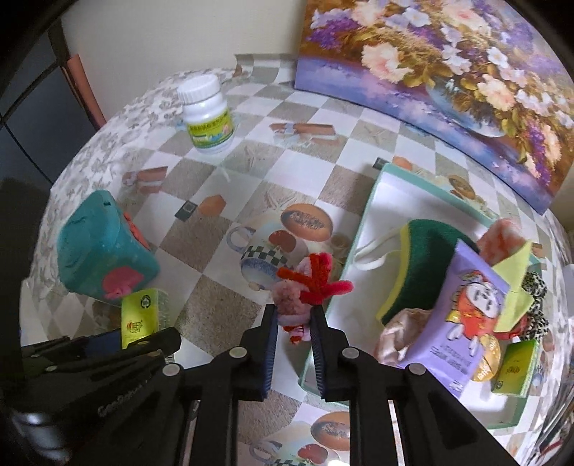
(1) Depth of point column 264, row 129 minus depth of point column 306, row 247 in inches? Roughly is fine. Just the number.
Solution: 3
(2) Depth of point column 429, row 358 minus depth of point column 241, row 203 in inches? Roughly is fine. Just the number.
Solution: -5
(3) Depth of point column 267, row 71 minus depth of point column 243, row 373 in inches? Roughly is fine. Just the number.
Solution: 11
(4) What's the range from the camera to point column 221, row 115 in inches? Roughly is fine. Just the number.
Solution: 8
